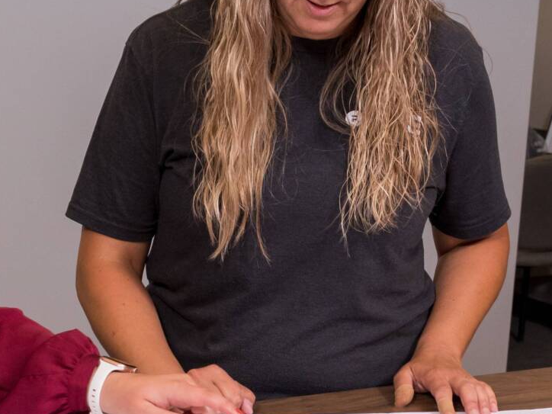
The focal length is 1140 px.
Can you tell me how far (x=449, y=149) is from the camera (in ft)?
5.06

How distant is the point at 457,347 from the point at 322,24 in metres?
0.44

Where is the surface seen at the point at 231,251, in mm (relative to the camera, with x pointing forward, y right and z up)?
(1432, -57, -55)

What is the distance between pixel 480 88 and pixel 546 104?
327 centimetres

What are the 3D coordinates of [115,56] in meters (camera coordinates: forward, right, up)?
(2.59, -0.37, 0.34)

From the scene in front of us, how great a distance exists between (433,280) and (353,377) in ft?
0.85

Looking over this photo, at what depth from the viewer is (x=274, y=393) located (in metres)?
1.45

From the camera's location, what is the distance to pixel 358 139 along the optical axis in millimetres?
1447

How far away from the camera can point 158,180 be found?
1.49 metres

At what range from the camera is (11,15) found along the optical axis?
8.01 ft

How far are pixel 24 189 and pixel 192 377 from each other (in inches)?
55.0

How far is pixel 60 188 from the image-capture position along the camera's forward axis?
8.52 feet

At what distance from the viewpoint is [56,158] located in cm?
258

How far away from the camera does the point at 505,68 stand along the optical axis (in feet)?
9.87

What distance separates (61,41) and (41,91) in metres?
0.12

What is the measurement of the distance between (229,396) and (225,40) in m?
0.45

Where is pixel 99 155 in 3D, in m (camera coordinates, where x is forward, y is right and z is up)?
(1.49, -0.23, 0.07)

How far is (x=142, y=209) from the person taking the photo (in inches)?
58.7
